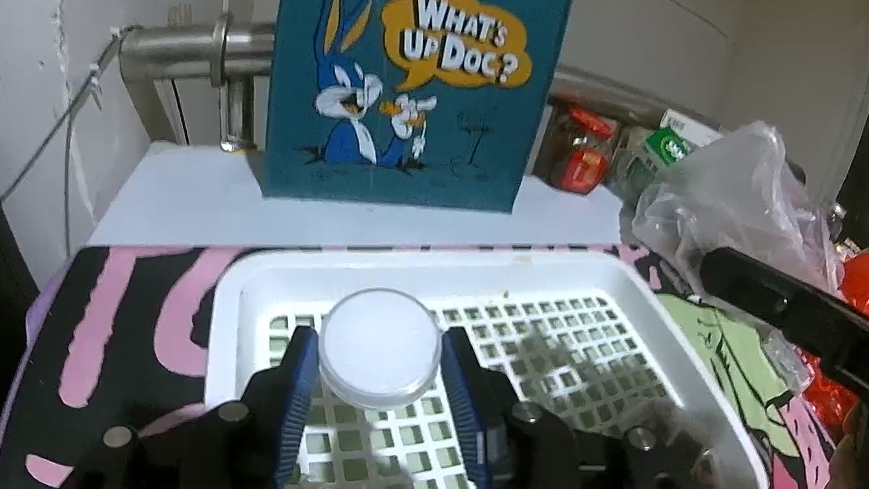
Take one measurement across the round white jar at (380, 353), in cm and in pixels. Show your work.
Real span ≈ 4.0 cm
Opposite edges: (380, 287), (380, 411)
Span in pixels = 411 − 287 = 124 px
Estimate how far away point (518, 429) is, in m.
0.073
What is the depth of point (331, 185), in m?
0.364
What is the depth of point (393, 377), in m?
0.111
